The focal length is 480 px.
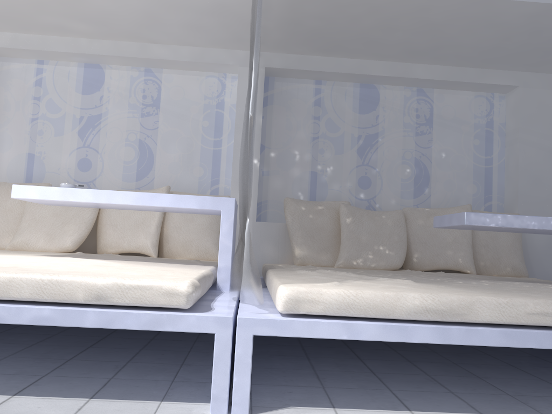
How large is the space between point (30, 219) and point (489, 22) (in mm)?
3267

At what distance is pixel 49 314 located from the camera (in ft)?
4.81

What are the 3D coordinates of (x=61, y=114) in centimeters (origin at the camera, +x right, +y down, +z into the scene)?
(-168, -72, 373)

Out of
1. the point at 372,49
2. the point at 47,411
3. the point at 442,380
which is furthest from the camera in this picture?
the point at 372,49

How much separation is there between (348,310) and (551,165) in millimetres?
2968

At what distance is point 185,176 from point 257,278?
229cm

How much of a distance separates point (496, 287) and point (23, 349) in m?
2.12

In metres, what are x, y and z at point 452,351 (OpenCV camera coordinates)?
(0.98, 0.80, 2.64)

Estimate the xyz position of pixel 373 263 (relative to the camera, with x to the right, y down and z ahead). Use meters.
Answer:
(0.67, 0.39, 3.28)

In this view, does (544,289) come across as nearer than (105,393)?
No

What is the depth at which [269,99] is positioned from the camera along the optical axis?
12.6ft

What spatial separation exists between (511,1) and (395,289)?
6.77 feet

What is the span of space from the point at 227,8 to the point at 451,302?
231 cm

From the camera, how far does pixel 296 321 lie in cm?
151

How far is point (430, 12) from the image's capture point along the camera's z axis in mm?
2922

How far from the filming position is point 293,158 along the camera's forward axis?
3.81 meters

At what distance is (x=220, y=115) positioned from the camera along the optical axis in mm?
3801

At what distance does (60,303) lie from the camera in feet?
5.15

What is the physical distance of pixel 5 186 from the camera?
344 centimetres

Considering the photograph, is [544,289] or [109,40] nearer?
[544,289]

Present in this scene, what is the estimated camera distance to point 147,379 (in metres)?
1.80

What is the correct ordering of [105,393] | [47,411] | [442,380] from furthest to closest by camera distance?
[442,380] > [105,393] > [47,411]

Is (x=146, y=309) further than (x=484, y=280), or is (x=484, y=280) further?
(x=484, y=280)
